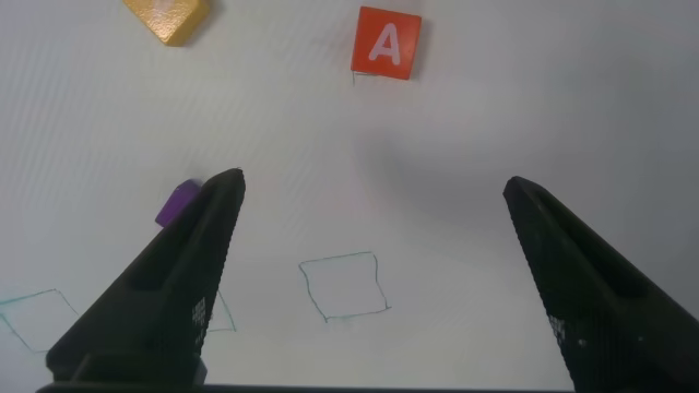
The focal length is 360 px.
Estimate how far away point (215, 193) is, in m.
0.107
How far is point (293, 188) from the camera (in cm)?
21.7
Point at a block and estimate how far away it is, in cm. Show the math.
Location: (387, 36)
Endpoints: (355, 38), (415, 48)
Apparent size = sqrt((415 - 355)^2 + (48 - 38)^2) = 61 px
True size ≈ 3.0 cm
Depth = focal length * true size / apparent size = 360 * 3.0 / 61 = 17.7 cm
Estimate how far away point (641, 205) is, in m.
0.210
